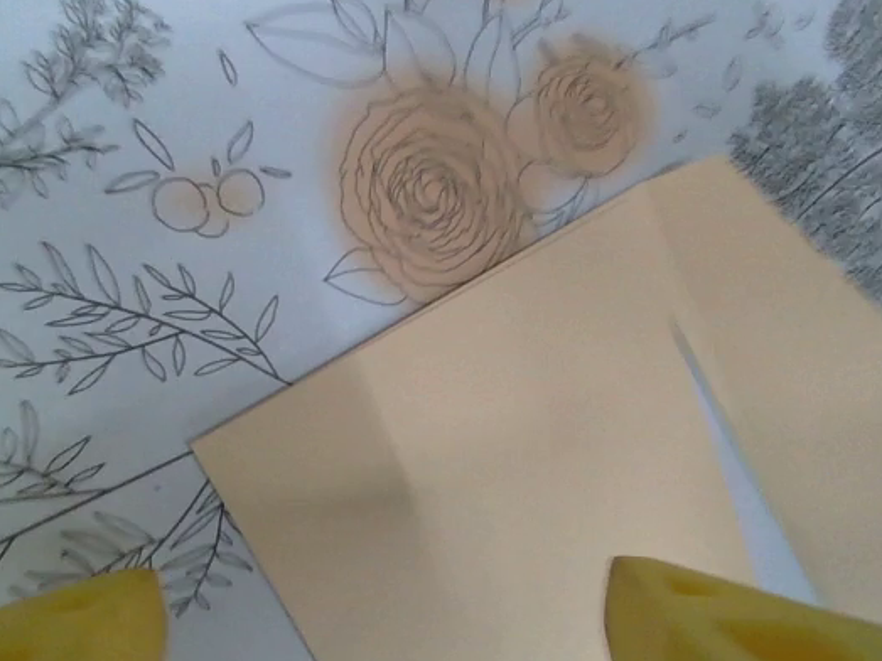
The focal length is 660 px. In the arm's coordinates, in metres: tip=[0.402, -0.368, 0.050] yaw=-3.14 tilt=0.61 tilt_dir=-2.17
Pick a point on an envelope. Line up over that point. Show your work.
Envelope: pixel (437, 496)
Spot straight below the gripper: (322, 551)
Gap right in the image ≈ 0.023 m
Gap up in the image ≈ 0.009 m
Image right, in the arm's axes = (cos(yaw), sin(yaw)) = (cos(-3.14), sin(-3.14)) = (-1.000, -0.002)
Image up, in the arm's axes = (-sin(yaw), cos(yaw)) = (0.002, -1.000)
Move = gap right × image right + gap up × image up = 0.023 × (-1.000, -0.002) + 0.009 × (0.002, -1.000) = (-0.023, -0.009) m
Goal = tip + move = (0.402, -0.368) + (-0.023, -0.009) = (0.379, -0.377) m
Distance to move = √((-0.023)² + (-0.009)²) = 0.025 m
Lined up before moving (within 0.02 m)? 0.025 ≥ 0.02, so no
